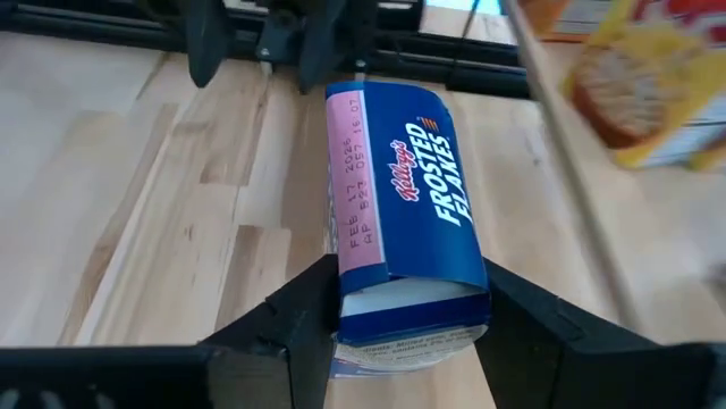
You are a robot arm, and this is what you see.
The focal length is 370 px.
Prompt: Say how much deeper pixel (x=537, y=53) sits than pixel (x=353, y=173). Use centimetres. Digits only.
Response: 15.7

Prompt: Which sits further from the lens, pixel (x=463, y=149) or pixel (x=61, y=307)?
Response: pixel (x=463, y=149)

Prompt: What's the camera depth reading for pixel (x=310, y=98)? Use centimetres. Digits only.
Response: 41.2

